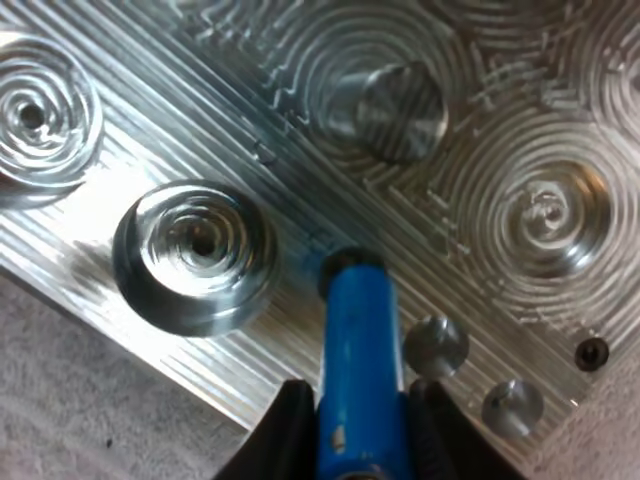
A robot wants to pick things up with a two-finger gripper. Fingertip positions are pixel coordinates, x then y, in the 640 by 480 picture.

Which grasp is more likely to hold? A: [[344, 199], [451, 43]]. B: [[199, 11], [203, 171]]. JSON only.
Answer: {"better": "A", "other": "misses"}

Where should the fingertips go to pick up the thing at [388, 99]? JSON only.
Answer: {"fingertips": [[350, 190], [405, 20]]}

